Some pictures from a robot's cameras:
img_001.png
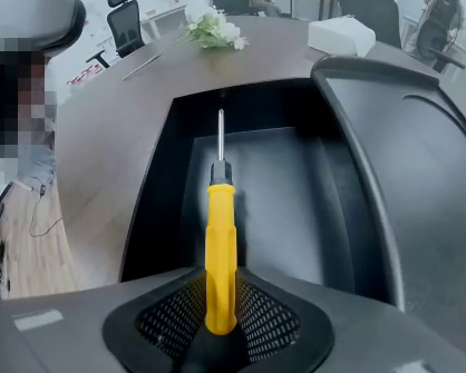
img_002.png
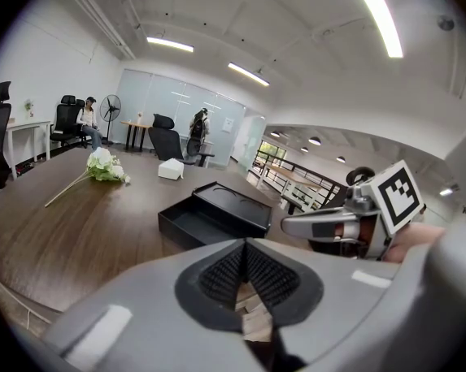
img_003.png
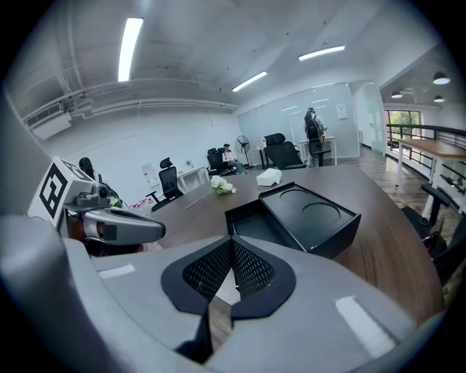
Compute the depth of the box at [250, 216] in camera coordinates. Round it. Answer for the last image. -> Around 15 in
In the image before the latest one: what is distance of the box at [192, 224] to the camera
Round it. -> Around 13 in
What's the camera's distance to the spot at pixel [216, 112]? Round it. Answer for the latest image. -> Around 157 in
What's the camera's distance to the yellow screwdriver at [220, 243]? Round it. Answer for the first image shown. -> Around 4 in
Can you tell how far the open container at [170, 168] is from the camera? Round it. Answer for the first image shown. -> Around 5 in
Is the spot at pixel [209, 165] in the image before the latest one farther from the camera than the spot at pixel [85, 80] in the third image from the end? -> Yes
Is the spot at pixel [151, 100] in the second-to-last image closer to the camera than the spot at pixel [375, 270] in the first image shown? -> No
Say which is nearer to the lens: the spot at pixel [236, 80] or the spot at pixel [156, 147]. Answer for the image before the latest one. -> The spot at pixel [156, 147]
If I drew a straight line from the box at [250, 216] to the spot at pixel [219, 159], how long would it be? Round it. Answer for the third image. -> Around 145 in
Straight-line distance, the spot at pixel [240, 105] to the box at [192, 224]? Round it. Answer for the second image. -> Around 174 in
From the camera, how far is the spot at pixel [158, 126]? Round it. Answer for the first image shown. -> Around 8 in
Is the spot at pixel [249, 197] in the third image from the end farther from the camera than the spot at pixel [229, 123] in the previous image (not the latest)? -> No
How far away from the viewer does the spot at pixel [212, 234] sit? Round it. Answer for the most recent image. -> Around 13 in
